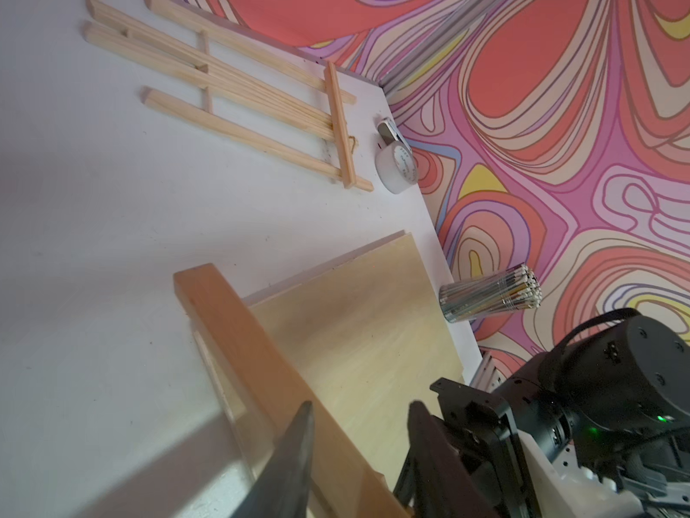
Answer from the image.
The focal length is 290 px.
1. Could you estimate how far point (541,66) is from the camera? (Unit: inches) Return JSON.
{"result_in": 22.3}
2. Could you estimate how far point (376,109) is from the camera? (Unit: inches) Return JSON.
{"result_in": 27.3}
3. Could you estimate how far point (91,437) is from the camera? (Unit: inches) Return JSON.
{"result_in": 9.1}
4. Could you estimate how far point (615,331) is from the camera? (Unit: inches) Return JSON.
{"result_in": 7.2}
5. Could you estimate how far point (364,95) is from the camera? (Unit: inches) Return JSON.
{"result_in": 26.5}
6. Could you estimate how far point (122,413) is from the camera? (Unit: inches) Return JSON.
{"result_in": 9.7}
